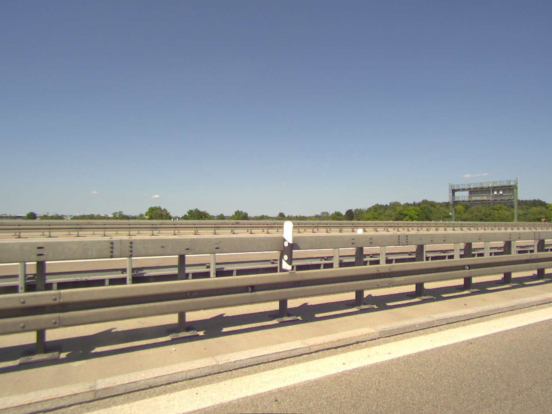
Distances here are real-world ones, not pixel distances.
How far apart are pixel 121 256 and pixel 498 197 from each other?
92711mm

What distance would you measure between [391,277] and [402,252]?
13.5 ft

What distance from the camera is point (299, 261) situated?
669 cm

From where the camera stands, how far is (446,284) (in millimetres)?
6552

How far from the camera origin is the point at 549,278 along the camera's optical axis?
24.5ft

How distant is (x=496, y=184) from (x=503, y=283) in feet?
283

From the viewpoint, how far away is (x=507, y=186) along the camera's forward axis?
78714 mm

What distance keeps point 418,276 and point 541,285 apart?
352 centimetres

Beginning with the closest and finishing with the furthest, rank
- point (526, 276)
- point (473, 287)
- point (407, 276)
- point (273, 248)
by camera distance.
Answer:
point (273, 248) < point (407, 276) < point (473, 287) < point (526, 276)

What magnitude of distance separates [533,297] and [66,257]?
701cm

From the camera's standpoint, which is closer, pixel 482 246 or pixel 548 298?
pixel 548 298

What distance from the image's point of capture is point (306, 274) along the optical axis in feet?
30.6

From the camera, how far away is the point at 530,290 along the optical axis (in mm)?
6309

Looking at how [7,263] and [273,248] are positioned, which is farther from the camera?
[273,248]

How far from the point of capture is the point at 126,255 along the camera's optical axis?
3311 millimetres

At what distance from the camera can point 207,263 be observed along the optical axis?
18.4 feet

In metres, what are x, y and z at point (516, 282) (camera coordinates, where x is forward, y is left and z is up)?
(6.97, -4.86, -1.46)

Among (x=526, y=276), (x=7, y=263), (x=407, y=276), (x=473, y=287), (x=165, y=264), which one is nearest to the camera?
(x=7, y=263)

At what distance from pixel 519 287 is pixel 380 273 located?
3587 millimetres

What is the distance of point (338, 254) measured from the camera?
7.67 m

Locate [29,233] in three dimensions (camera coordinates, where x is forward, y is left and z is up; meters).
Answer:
(18.53, 13.65, -1.43)

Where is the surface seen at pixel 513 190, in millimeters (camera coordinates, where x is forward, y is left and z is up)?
(77334, -53210, 3435)

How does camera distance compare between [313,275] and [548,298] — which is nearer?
[548,298]
